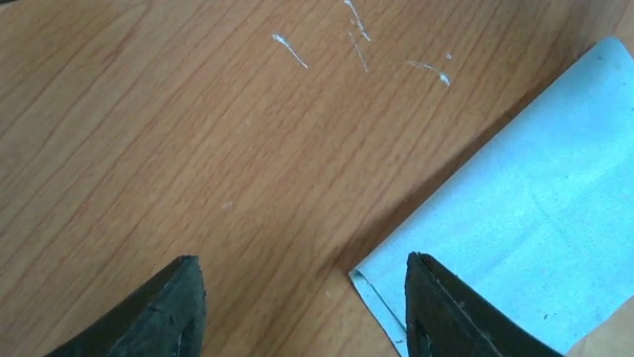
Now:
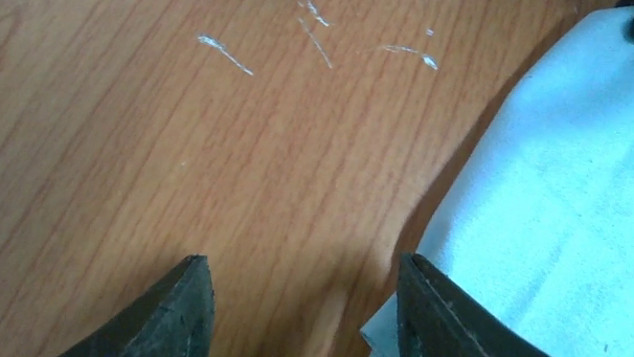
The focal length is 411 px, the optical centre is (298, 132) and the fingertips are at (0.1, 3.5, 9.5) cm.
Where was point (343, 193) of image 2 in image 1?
[359, 163]
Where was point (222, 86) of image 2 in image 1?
[284, 72]
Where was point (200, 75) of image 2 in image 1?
[269, 62]
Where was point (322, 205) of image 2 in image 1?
[342, 169]
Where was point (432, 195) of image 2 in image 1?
[429, 178]
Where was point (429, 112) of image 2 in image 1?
[437, 116]
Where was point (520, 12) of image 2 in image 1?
[527, 51]
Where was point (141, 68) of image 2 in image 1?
[229, 51]
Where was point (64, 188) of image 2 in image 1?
[164, 125]
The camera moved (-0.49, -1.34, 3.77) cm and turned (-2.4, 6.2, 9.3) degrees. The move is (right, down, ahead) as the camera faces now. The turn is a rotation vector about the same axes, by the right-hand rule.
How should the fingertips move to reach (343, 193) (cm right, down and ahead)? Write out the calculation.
Same point in image 1: (359, 163)
Lens distortion: small
Without the rotation = (359, 163) rotated by (2.4, -6.2, -9.3) degrees = (317, 139)
Disparity in y = 139 - 193 = -54 px
Pixels from centre = 139 - 132 = 7 px
Depth = (focal length * move down - pixels from centre * move ahead) / disparity = (411 * (-1.34) - 7 * 3.77) / (-54) = (-550.74 - 26.39) / (-54) = -577.13 / (-54) = 10.7 cm
Right of the camera = (x - centre x) * depth / focal length = (343 - 298) * 10.7 / 411 = 1.2 cm
Down from the camera = (y - centre y) * depth / focal length = (193 - 132) * 10.7 / 411 = 1.6 cm
Offset = (right, down, depth) - fingertips = (1.2, 1.6, 10.7) - (0.1, 3.5, 9.5) = (1.1, -1.9, 1.2) cm
Between the fingers? no
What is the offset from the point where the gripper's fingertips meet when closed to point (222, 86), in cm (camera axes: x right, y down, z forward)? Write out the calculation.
Same point in image 1: (284, 72)
Lens distortion: small
Without the rotation = (284, 72) rotated by (2.4, -6.2, -9.3) degrees = (228, 60)
Disparity in y = 60 - 86 = -26 px
Pixels from centre = 60 - 132 = -72 px
Depth = (focal length * move down - pixels from centre * move ahead) / disparity = (411 * (-1.34) - (-72) * 3.77) / (-26) = (-550.74 - (-271.44)) / (-26) = -279.3 / (-26) = 10.7 cm
Right of the camera = (x - centre x) * depth / focal length = (222 - 298) * 10.7 / 411 = -2.0 cm
Down from the camera = (y - centre y) * depth / focal length = (86 - 132) * 10.7 / 411 = -1.2 cm
Offset = (right, down, depth) - fingertips = (-2.0, -1.2, 10.7) - (0.1, 3.5, 9.5) = (-2.1, -4.7, 1.2) cm
Between the fingers? no
